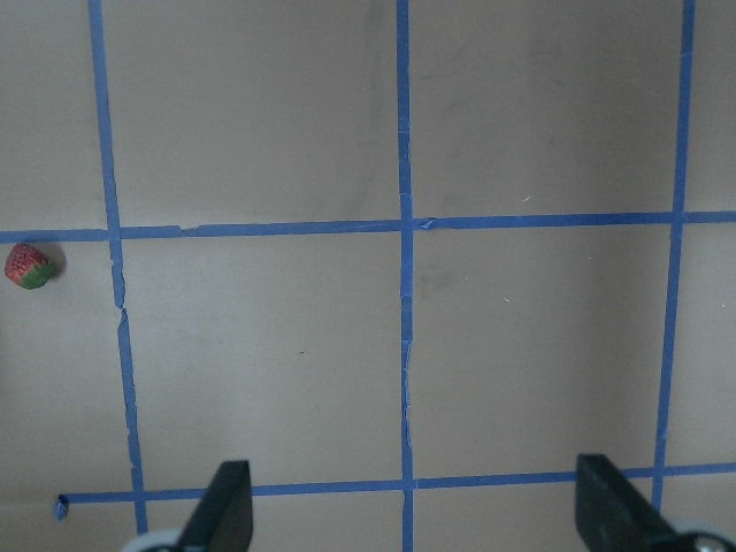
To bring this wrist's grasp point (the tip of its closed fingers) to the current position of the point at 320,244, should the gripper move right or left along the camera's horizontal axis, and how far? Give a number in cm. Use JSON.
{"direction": "left", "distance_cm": 5.4}

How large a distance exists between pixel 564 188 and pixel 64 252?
1.382 feet

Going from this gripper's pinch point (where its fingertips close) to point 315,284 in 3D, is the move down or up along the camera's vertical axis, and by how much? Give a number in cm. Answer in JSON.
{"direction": "up", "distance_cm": 5.2}

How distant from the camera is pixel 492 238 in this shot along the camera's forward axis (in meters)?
0.456

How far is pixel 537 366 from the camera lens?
0.476 meters

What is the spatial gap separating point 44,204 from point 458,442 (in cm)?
40.8

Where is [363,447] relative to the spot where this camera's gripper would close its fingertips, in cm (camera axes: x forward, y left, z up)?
(32.1, 1.7, -9.6)

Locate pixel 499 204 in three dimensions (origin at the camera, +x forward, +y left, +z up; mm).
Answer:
(452, -110, 62)

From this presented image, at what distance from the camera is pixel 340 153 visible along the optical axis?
17.30 inches

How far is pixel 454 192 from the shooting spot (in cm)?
44.9

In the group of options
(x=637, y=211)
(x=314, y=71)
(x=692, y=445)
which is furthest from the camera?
(x=692, y=445)

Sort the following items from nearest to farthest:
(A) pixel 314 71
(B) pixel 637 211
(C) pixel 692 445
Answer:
1. (A) pixel 314 71
2. (B) pixel 637 211
3. (C) pixel 692 445

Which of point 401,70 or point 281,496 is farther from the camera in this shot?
point 281,496

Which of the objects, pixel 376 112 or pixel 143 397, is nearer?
pixel 376 112

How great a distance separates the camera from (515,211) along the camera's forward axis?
17.85 inches

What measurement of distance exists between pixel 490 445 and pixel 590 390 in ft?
0.339

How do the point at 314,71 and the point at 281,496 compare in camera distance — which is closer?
the point at 314,71

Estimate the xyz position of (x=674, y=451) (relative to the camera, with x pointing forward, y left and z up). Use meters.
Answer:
(0.495, -0.284, -0.162)

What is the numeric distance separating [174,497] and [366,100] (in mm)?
386

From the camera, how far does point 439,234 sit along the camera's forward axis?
1.488 feet

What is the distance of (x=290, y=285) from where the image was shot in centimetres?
45.5

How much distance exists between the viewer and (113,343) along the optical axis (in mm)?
456

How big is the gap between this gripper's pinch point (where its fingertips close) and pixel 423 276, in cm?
30.6

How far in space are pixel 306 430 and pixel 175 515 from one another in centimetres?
14.4

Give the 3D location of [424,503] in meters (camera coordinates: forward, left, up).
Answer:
(0.492, -0.051, -0.208)

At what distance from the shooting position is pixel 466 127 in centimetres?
44.1

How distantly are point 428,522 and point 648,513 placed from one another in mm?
421
